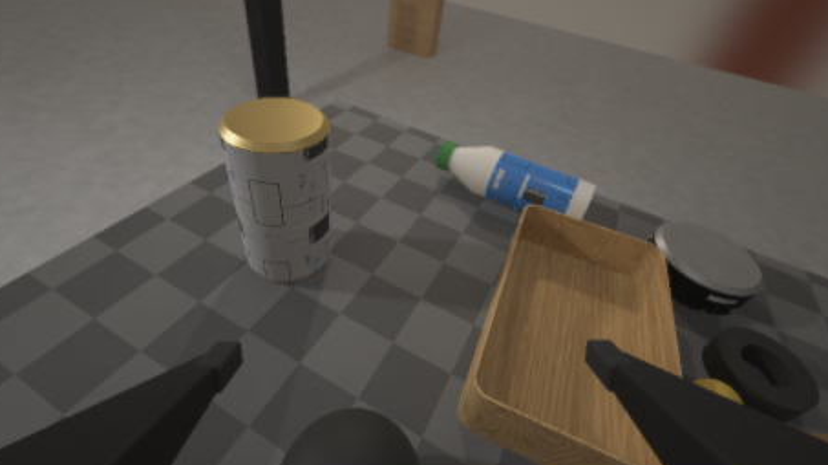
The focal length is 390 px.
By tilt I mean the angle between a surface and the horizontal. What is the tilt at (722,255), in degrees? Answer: 0
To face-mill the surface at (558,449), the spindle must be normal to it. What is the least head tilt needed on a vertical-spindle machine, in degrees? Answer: 90
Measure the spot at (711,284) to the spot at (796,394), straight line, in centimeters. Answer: 8
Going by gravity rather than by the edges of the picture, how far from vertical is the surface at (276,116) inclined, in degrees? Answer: 90
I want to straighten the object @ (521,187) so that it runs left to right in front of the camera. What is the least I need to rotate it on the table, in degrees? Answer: 28
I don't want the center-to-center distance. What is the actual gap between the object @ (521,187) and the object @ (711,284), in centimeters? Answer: 6
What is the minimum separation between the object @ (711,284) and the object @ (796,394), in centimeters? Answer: 2
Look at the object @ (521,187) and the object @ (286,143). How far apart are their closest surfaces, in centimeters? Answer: 14
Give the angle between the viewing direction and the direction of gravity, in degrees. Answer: 47
